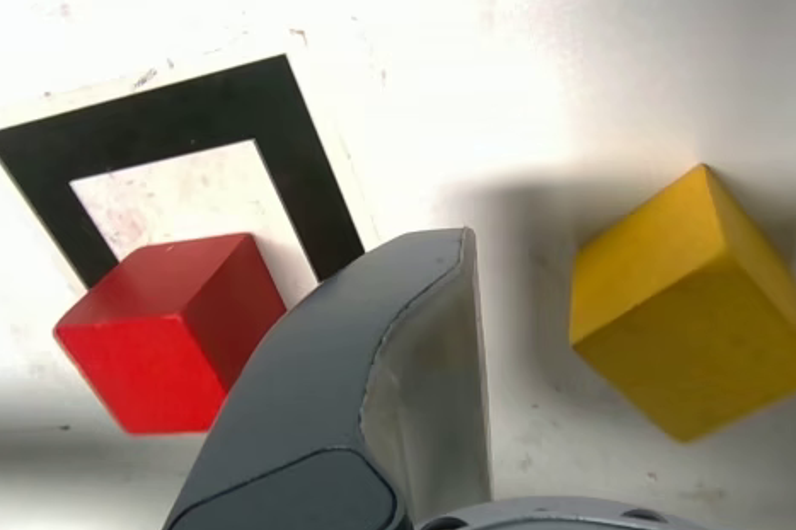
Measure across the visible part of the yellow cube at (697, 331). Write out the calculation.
Real span ≈ 5.5 cm
Edges: (618, 222), (755, 411)
Span in the image = √((755 - 618)² + (411 - 222)²) = 233 px
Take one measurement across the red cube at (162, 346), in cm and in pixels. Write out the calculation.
Real span ≈ 5.8 cm
Edges: (103, 401), (261, 256)
Span in the image = √((261 - 103)² + (401 - 256)²) = 214 px
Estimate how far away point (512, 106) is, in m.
0.159
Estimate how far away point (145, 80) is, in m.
0.168
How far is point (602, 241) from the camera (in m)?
0.171
